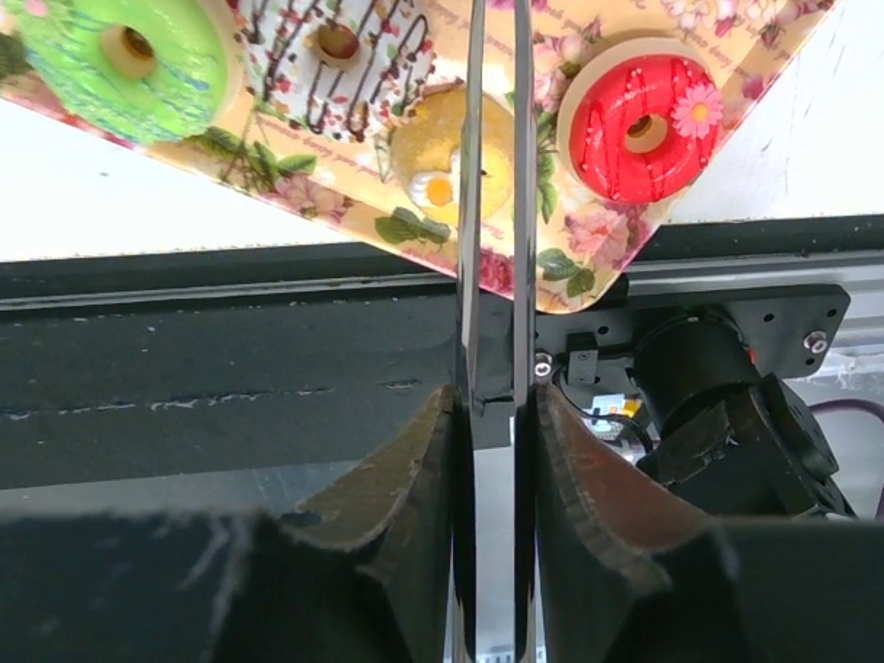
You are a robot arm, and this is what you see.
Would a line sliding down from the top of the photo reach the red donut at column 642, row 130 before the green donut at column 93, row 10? no
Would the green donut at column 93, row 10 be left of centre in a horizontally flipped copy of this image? no
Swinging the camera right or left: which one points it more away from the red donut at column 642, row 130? left
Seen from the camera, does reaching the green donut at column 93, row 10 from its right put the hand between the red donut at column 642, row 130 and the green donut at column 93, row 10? yes
